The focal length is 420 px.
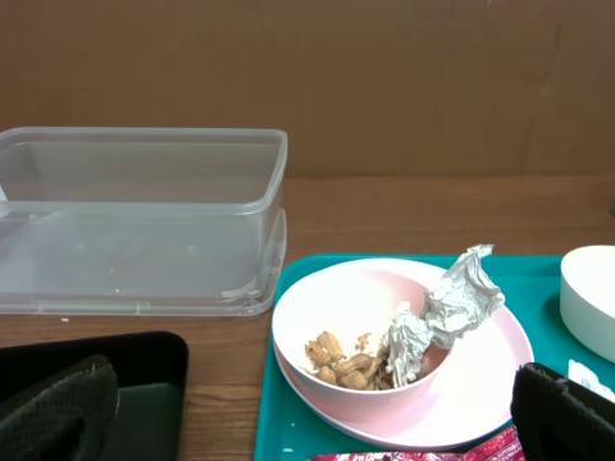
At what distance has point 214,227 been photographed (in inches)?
12.42

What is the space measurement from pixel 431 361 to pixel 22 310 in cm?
33.7

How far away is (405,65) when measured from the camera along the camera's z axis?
549 millimetres

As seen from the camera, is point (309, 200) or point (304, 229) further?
point (309, 200)

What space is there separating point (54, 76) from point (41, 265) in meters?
0.343

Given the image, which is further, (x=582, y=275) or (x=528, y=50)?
(x=528, y=50)

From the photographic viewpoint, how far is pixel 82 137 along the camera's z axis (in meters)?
0.466

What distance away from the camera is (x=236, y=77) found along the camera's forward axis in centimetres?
56.1

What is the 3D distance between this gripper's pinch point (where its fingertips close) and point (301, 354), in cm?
20.1

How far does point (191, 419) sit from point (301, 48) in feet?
1.491

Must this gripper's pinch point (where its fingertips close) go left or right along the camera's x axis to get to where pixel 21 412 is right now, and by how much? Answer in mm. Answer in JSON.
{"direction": "left", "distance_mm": 47}

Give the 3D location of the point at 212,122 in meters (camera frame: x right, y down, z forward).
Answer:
(-0.135, -0.154, 0.593)

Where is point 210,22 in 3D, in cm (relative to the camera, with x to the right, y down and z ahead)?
(-12.2, -26.4, 52.8)

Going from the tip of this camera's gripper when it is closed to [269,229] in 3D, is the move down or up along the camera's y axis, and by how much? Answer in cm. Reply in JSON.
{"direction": "up", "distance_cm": 3.5}

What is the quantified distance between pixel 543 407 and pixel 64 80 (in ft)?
2.169

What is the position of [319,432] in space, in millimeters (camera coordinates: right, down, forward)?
(8, 126, 258)

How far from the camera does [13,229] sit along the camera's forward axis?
13.05 inches

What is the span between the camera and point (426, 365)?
0.836 feet

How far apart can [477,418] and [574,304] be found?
0.125 m

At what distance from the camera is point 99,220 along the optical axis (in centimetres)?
31.9

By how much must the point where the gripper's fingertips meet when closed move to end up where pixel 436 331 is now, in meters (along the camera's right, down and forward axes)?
(0.074, 0.025, 0.147)

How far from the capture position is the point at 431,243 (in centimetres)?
45.5

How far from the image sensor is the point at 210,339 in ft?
1.092

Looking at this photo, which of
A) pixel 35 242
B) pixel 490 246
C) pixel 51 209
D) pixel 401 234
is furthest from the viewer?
pixel 401 234

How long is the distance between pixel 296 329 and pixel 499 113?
0.457 m

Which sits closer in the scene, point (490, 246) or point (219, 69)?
point (490, 246)

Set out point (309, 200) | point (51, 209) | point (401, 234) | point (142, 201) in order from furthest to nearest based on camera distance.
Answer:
point (309, 200)
point (142, 201)
point (401, 234)
point (51, 209)
